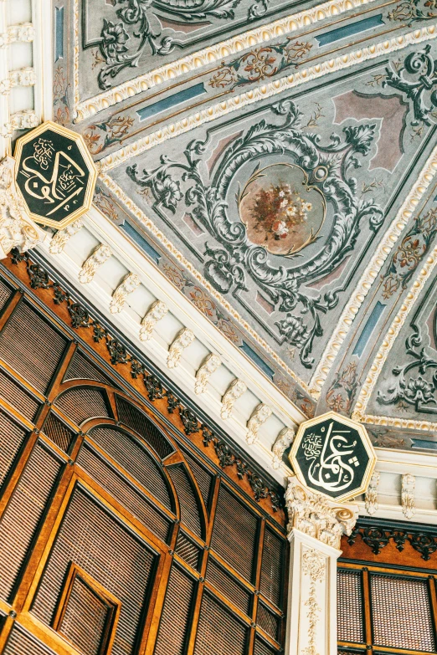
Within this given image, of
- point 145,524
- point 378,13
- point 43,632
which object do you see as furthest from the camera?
point 378,13

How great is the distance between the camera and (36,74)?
8023 mm

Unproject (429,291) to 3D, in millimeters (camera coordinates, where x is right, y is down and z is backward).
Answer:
(2518, -429, -10453)

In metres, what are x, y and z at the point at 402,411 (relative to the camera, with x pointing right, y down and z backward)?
(2.19, 1.00, -10.45)

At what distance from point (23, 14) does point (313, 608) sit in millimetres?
6062

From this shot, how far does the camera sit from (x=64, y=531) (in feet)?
22.6

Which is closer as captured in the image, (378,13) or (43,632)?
(43,632)

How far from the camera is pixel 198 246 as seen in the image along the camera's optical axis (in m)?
9.63

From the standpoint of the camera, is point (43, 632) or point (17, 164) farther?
point (17, 164)

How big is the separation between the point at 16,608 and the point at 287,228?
17.9 feet

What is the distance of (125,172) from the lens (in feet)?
30.1

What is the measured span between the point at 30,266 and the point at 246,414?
2867mm

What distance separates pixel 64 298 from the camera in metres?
8.38

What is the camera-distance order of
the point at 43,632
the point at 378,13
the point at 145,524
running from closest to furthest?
the point at 43,632
the point at 145,524
the point at 378,13

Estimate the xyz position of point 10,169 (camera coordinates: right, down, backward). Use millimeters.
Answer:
(-1926, -1465, -8125)

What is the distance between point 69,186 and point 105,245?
68 cm

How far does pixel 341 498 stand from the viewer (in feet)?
30.9

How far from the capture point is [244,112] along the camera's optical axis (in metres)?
9.40

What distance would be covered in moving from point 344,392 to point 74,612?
15.4 feet

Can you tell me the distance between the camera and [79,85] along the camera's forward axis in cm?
862

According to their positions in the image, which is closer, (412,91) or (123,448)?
(123,448)

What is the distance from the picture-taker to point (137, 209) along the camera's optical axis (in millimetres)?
9211

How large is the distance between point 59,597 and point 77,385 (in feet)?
6.76
